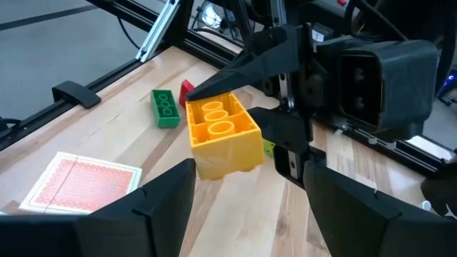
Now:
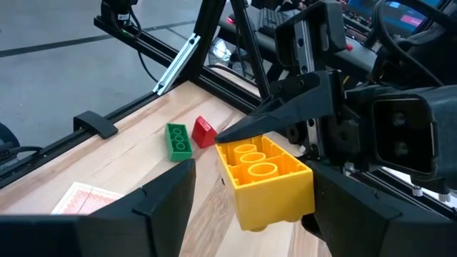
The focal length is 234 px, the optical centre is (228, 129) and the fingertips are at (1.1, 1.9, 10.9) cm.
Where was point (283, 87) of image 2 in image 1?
[255, 41]
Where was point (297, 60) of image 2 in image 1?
[270, 11]
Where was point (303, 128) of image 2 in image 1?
[277, 81]
